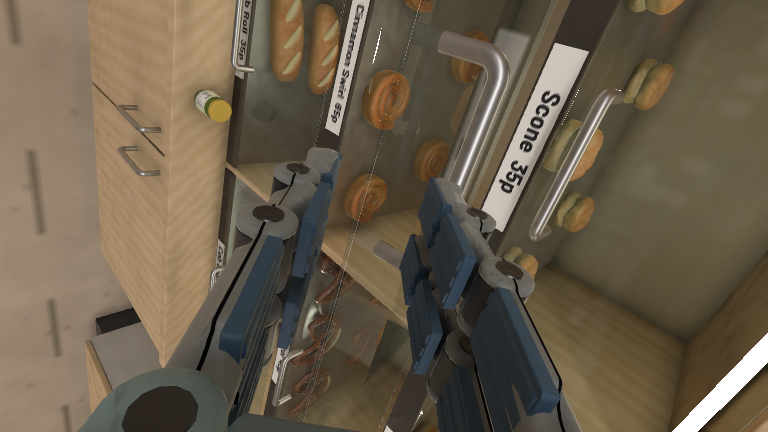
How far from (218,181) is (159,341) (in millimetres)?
520

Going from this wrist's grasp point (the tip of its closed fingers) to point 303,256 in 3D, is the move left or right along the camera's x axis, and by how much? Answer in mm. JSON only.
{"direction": "left", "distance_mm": 17}

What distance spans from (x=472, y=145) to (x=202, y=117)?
0.721 metres

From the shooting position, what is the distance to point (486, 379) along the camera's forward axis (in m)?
0.087

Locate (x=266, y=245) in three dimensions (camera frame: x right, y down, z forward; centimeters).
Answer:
(-2.6, 0.6, 8.4)

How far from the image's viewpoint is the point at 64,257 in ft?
4.535

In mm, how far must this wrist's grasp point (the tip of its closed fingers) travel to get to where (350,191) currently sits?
558

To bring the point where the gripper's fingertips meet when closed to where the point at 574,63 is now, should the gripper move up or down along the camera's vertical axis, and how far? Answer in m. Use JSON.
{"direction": "up", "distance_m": 0.155}

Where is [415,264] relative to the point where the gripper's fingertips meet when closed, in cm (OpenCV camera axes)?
(1.7, 1.1, 0.4)

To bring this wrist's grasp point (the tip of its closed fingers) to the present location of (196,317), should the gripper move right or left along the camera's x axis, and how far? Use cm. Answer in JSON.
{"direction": "left", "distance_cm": 2.9}

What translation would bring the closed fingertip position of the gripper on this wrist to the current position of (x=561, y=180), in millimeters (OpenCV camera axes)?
(163, -40, 192)

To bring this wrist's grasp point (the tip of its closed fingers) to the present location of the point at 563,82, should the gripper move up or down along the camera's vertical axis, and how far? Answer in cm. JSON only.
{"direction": "up", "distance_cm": 14.0}

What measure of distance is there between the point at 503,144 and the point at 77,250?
1.525m

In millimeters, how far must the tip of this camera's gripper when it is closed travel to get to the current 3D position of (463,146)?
98

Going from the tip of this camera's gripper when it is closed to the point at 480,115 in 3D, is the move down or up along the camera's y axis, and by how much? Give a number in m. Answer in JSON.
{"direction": "up", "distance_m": 0.063}

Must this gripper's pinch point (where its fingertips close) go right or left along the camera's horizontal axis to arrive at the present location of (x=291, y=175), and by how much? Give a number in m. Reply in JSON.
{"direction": "left", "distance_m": 0.024}

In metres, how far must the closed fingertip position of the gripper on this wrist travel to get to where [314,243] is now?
0.046

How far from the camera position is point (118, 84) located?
94.5cm

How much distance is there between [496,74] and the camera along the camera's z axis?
19.8 cm

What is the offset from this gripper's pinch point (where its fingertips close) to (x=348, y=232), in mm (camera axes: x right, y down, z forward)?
(-64, 23, 584)
